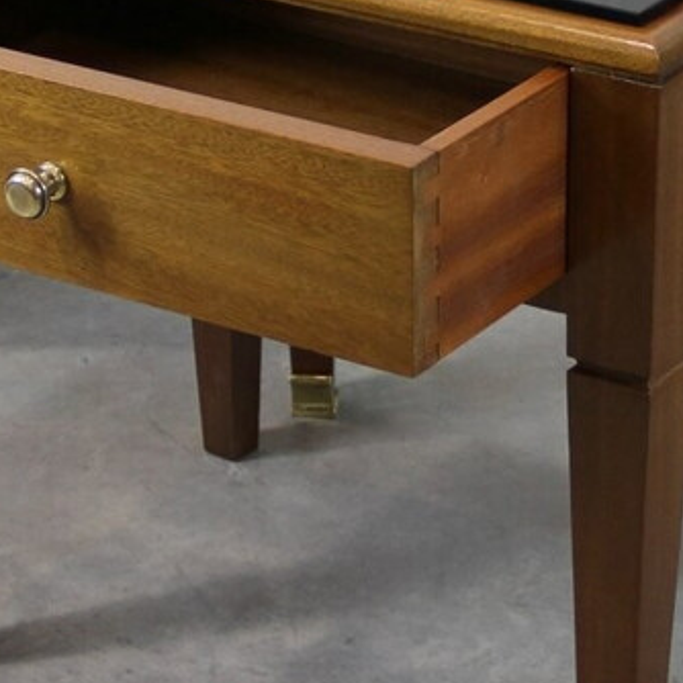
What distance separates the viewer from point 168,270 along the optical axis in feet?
4.69

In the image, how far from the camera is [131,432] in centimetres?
218

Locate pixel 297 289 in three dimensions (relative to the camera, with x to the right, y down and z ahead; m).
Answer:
(-0.02, -0.03, 1.38)

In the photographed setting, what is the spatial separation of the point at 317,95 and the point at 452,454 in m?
0.55

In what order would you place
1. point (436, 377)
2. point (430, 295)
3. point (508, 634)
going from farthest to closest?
1. point (436, 377)
2. point (508, 634)
3. point (430, 295)

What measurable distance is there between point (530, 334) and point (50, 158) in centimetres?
95

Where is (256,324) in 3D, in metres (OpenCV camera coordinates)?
(-0.04, -0.01, 1.41)

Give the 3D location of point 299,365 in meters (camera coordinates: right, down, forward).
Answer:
(-0.03, 0.02, 2.18)

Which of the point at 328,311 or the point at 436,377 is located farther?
the point at 436,377

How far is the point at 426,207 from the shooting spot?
1.31 m

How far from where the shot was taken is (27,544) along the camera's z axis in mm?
2028

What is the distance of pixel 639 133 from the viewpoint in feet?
4.57

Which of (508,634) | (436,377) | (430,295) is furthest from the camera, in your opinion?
(436,377)

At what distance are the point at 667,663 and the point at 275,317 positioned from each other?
0.35m

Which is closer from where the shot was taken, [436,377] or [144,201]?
[144,201]

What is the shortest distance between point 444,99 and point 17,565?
0.55 meters

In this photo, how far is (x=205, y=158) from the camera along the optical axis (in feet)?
4.52

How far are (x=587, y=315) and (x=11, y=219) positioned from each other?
1.00 ft

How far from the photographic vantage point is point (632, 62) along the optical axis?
137 centimetres

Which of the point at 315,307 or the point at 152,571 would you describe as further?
the point at 152,571

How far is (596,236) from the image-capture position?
1440 mm

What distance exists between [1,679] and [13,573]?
5.2 inches

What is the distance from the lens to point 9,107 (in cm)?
143
